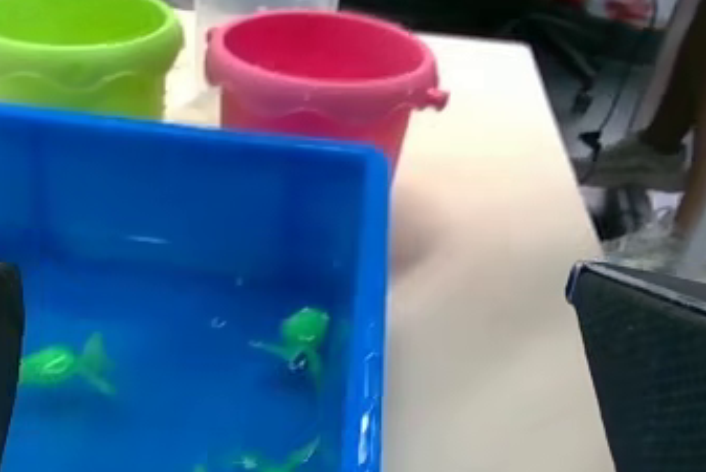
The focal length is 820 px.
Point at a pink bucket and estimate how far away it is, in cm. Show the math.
Location: (359, 89)
Opposite edges: (208, 49), (435, 108)
Apparent size = √((435 - 208)² + (108 - 49)²) = 235 px
Physical size ≈ 11.0 cm
Distance from the camera = focal length × physical size / apparent size = 820 × 11.0 / 235 = 38.4 cm
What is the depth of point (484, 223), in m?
0.45
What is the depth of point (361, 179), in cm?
32.8
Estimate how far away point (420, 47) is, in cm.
40.5
